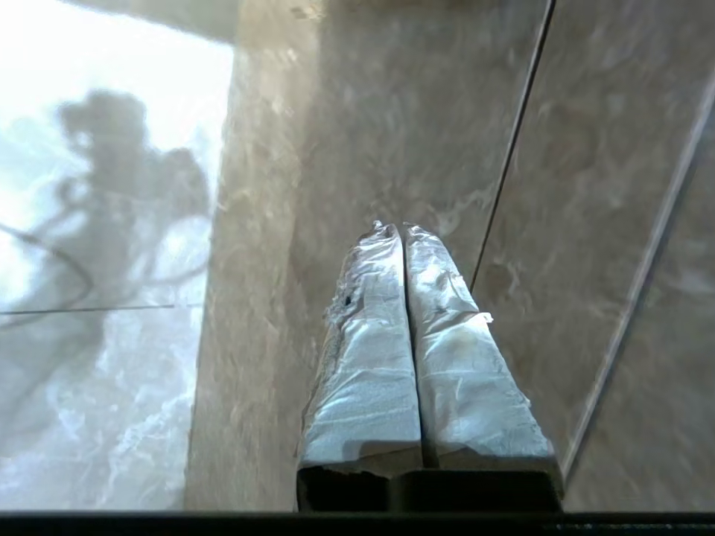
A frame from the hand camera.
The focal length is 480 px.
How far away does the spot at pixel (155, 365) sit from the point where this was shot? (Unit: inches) 26.8 inches
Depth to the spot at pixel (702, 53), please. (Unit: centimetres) 17.8 centimetres
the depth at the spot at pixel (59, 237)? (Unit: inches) 21.9 inches
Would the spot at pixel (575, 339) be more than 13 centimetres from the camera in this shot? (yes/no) yes
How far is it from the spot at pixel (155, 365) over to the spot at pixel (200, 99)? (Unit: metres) 0.370 metres
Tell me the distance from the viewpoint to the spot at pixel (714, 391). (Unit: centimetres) 17.6 centimetres
